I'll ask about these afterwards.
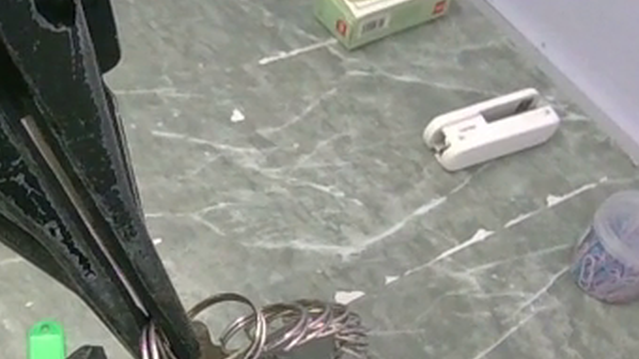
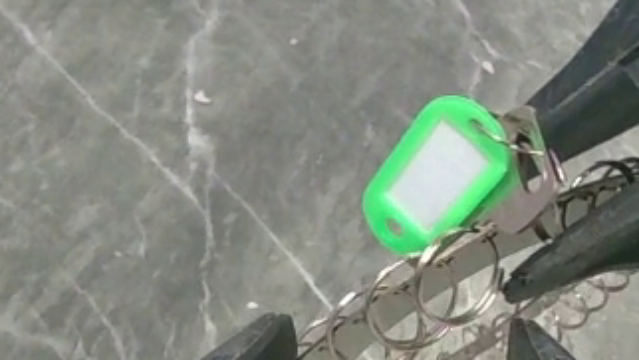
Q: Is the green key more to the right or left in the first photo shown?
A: Left
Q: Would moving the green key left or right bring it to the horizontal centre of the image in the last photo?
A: Left
